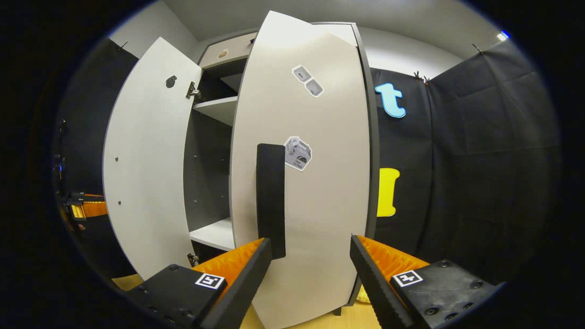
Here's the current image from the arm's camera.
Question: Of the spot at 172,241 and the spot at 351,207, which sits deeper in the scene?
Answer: spot at 172,241

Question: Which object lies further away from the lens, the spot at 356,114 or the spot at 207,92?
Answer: spot at 207,92

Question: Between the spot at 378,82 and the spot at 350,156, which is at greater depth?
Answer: spot at 378,82

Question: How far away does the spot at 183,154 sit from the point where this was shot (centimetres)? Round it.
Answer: 43

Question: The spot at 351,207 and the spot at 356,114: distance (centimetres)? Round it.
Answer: 21

